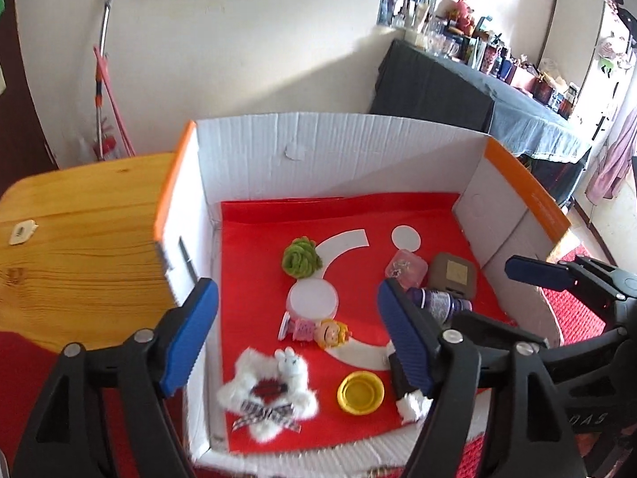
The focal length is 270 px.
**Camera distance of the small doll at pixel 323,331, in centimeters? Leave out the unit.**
18.0

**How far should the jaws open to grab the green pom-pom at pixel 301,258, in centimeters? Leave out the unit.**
3.1

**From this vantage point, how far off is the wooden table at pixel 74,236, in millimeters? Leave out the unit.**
234

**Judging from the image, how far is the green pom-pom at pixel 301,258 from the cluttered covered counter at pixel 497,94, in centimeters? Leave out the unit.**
98.5

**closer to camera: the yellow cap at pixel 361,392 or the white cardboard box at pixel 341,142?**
yellow cap

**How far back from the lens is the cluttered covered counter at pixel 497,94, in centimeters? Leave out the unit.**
71.8

